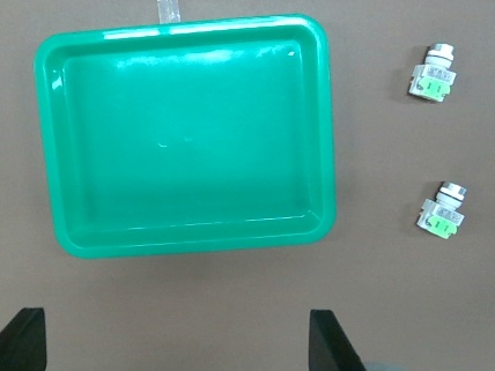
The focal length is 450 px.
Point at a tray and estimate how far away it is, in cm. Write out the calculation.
Pixel: (186, 131)
Edges: (44, 147), (331, 126)
Span in pixels = √((331 − 44)² + (147 − 126)²) = 288 px
True span ≈ 33.1 cm
Depth = focal length × true span / span in pixels = 450 × 33.1 / 288 = 51.7 cm
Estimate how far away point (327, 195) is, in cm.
52.3
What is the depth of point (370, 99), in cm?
53.6
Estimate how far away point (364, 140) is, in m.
0.54
